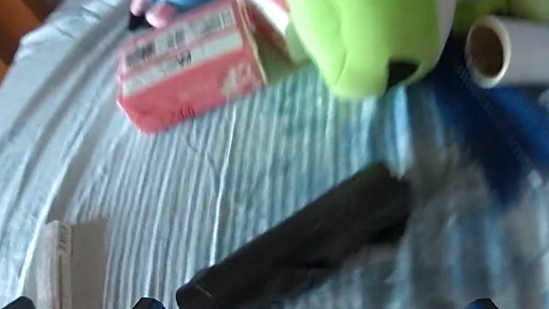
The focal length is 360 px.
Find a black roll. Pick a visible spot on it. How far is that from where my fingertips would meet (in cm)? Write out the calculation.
Where the fingertips would meet: at (319, 294), depth ≈ 12.9 cm
Black roll: at (294, 244), depth ≈ 18.8 cm
Forward = object depth - fingertip depth = 18.8 - 12.9 = 5.9 cm
Right of the fingertips ≈ -1.3 cm
Down from the fingertips ≈ -1.1 cm
Distance = √(forward² + right² + down²) = √(5.9² + (-1.3)² + (-1.1)²) = 6.1 cm
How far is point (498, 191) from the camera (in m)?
0.206
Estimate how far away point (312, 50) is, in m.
0.210
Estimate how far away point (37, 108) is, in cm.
33.8
